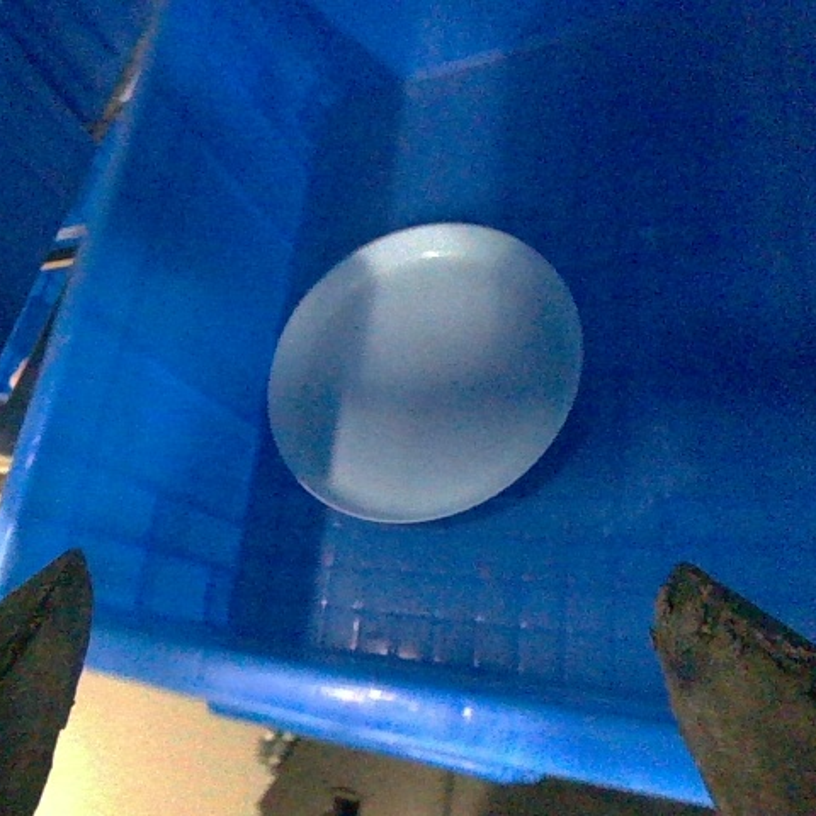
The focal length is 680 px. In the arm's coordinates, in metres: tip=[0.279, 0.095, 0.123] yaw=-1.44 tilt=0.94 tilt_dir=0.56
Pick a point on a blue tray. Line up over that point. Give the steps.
Blue tray: at (504, 587)
Going straight down, the gripper lands at: (604, 618)
Offset right in the image ≈ -0.045 m
Offset up in the image ≈ 0.015 m
Image right, in the arm's axes = (cos(yaw), sin(yaw)) = (cos(-1.44), sin(-1.44)) = (0.130, -0.991)
Image up, in the arm's axes = (-sin(yaw), cos(yaw)) = (0.991, 0.130)
Move = offset right · image right + offset up · image up = -0.045 · (0.130, -0.991) + 0.015 · (0.991, 0.130) = (0.009, 0.047) m
Goal = tip + move = (0.279, 0.095) + (0.009, 0.047) = (0.288, 0.142) m
Length of the move = √(0.009² + 0.047²) = 0.048 m
Lined up to begin with (within 0.02 m)? 0.048 ≥ 0.02, so no
